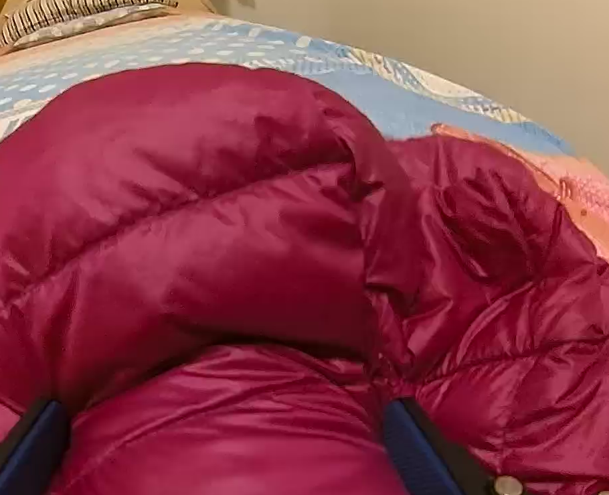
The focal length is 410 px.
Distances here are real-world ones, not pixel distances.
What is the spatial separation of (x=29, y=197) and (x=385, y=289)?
0.12 meters

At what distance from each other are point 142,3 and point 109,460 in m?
1.43

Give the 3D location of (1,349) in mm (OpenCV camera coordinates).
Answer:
(-88, 29, 93)

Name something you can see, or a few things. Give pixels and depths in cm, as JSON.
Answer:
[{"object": "magenta puffer jacket", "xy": [180, 234], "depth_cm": 10.7}, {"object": "striped pillow", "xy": [86, 7], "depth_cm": 103.6}]

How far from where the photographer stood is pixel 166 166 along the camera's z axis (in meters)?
0.11

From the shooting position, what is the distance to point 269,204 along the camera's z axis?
0.12 meters

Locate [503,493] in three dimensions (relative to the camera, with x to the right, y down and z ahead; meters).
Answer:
(0.046, 0.050, 0.069)

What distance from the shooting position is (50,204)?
0.10m

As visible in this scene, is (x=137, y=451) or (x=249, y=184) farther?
(x=249, y=184)

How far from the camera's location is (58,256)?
0.327 ft

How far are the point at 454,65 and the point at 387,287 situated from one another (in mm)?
1561

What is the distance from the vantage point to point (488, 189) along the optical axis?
0.514 ft

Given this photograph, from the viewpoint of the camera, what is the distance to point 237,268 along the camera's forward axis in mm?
109

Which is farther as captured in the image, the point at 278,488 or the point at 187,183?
the point at 187,183

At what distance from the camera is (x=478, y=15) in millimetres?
1205

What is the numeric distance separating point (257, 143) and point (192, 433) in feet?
0.27

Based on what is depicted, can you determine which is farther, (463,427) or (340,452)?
(463,427)

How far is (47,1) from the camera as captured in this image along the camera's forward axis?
98.9cm
